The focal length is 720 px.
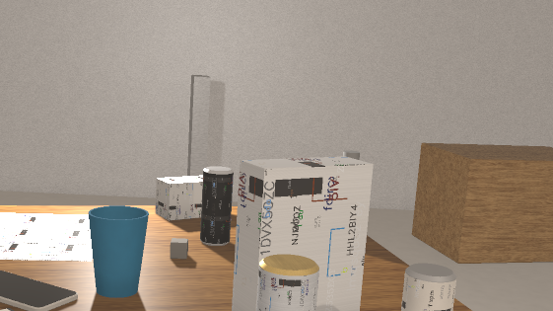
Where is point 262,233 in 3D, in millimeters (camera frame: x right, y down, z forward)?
(-16, 92, 847)

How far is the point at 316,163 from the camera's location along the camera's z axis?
0.895m

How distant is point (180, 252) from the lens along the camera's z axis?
3.833 ft

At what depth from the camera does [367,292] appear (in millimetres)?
1067

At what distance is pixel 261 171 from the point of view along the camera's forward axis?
839 mm

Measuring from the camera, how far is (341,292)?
92.9 centimetres

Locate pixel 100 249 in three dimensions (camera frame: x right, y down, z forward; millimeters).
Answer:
(-238, 126, 964)

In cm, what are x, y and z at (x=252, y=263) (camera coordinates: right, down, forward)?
(-2.8, 12.9, 86.2)

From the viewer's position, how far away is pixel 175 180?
4.715 feet

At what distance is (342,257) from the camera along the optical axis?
0.919 metres

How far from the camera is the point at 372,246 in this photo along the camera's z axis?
4.340 feet

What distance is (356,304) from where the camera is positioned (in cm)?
94.6
